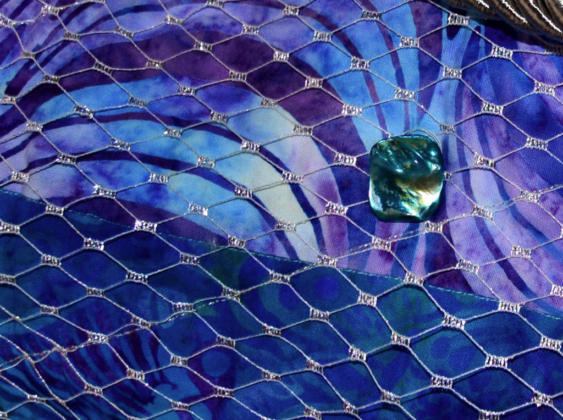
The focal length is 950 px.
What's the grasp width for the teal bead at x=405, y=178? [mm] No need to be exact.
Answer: 15
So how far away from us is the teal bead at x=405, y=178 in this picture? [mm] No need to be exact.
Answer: 191
